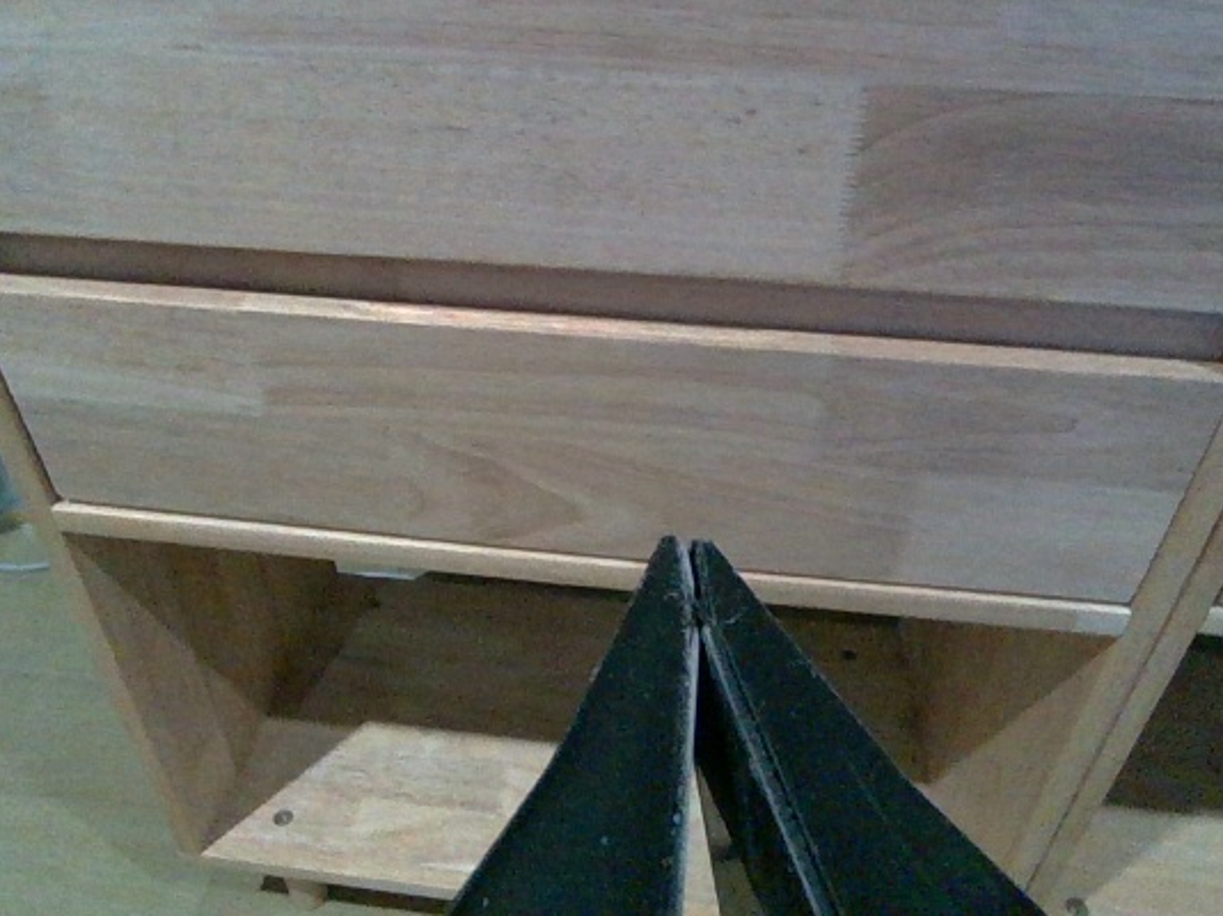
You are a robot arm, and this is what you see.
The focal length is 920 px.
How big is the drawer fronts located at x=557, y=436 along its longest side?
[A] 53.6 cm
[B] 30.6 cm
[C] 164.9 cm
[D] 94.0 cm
A
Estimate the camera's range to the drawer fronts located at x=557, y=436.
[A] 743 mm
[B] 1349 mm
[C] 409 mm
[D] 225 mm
C
